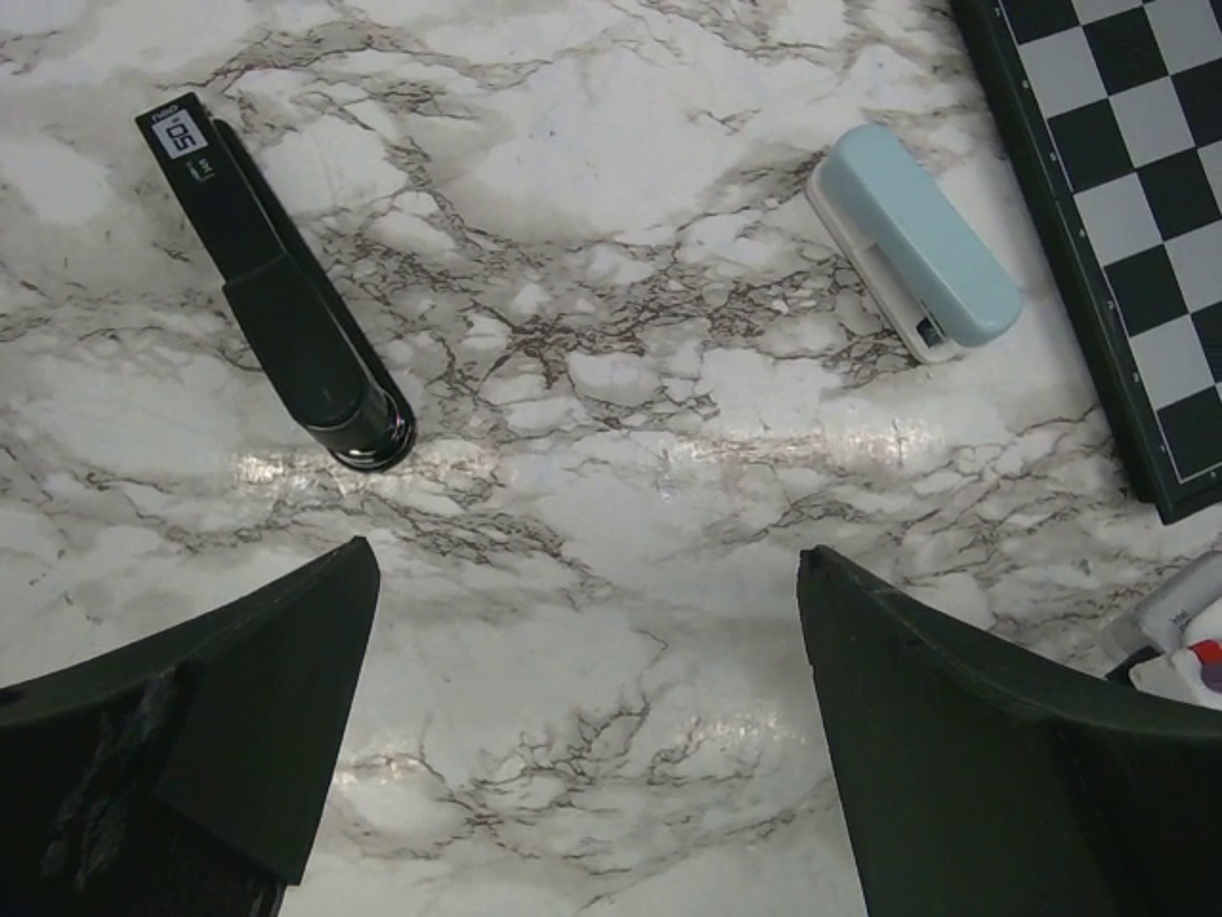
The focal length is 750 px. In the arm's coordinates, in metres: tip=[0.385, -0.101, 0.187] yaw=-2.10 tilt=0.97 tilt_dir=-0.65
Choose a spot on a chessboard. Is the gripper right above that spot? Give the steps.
Chessboard: at (1100, 86)
Spot straight below the gripper: (532, 546)
Gap right in the picture ≈ 0.259 m
Gap up in the picture ≈ 0.211 m
Picture right, in the arm's axes = (cos(yaw), sin(yaw)) = (cos(-2.10), sin(-2.10)) = (-0.505, -0.863)
Picture up, in the arm's axes = (-sin(yaw), cos(yaw)) = (0.863, -0.505)
Move = gap right · picture right + gap up · picture up = 0.259 · (-0.505, -0.863) + 0.211 · (0.863, -0.505) = (0.051, -0.330) m
Goal = tip + move = (0.385, -0.101) + (0.051, -0.330) = (0.436, -0.431) m
Distance to move = √(0.051² + (-0.330)²) = 0.334 m
Lined up (within 0.02 m)? 0.334 ≥ 0.02, so no
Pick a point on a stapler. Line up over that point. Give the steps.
Stapler: at (930, 276)
Spot straight below the gripper: (532, 546)
Gap right in the picture ≈ 0.157 m
Gap up in the picture ≈ 0.109 m
Picture right, in the arm's axes = (cos(yaw), sin(yaw)) = (cos(-2.10), sin(-2.10)) = (-0.505, -0.863)
Picture up, in the arm's axes = (-sin(yaw), cos(yaw)) = (0.863, -0.505)
Move = gap right · picture right + gap up · picture up = 0.157 · (-0.505, -0.863) + 0.109 · (0.863, -0.505) = (0.015, -0.191) m
Goal = tip + move = (0.385, -0.101) + (0.015, -0.191) = (0.400, -0.292) m
Distance to move = √(0.015² + (-0.191)²) = 0.192 m
Lined up before the move (within 0.02 m)? 0.192 ≥ 0.02, so no
